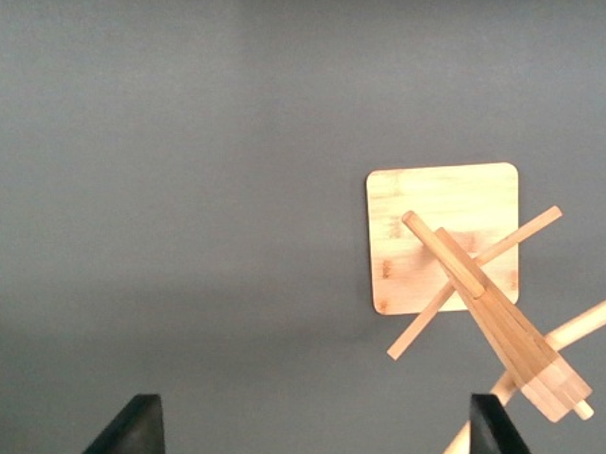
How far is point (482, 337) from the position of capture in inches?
23.00

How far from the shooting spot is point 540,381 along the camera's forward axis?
23.7cm

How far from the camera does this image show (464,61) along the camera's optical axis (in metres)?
0.53

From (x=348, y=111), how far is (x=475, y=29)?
15.6 cm

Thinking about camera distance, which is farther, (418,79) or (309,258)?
(309,258)

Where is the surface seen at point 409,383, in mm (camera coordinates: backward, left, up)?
(-601, -124, -182)

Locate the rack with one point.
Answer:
(472, 295)

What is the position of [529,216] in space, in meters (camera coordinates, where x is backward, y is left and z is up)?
(-0.556, -0.248, 0.011)

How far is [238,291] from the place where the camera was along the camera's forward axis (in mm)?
599

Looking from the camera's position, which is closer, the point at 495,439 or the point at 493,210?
the point at 495,439

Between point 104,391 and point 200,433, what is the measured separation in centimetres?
12.4

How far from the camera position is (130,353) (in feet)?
2.04

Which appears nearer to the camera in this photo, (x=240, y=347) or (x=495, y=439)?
(x=495, y=439)

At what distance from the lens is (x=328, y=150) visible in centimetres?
56.3

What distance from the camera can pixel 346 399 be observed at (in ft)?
2.00

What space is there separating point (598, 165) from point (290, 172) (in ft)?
1.09

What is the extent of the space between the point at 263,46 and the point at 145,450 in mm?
478

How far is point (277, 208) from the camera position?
0.58 m
